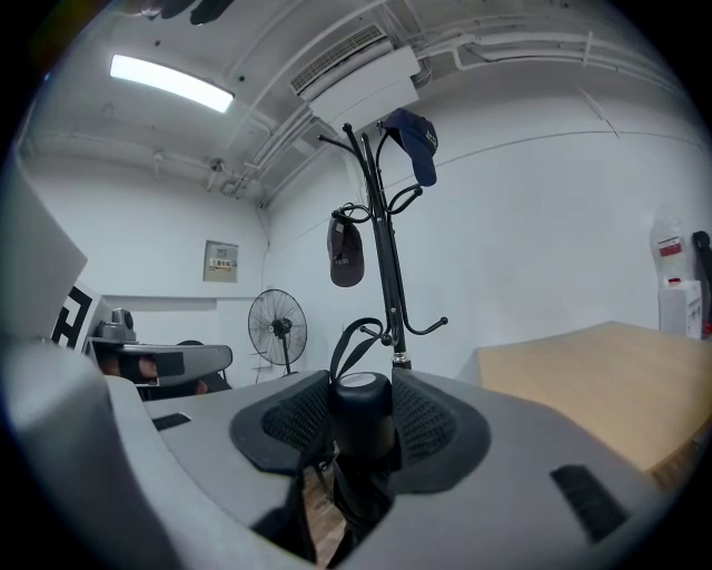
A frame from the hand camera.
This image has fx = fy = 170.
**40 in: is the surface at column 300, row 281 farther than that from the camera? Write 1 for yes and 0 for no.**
1

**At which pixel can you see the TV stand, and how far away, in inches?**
I can't tell, because I don't see any TV stand.

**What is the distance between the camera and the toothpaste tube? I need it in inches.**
I can't spot any toothpaste tube.

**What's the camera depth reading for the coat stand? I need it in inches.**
About 17.7 in.

